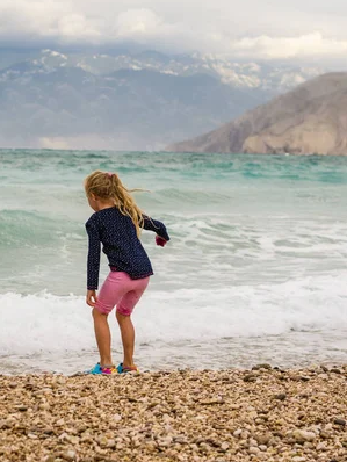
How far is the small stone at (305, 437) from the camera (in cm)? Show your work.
Edge pixels: (291, 435), (316, 437)
Real span ≈ 15.1 cm
Span in the image = √((316 - 291)² + (437 - 435)²) = 25 px
Focal length ≈ 700 px
Distance from the camera = focal length · real span / span in the image = 700 · 15.1 / 25 = 422.8 cm
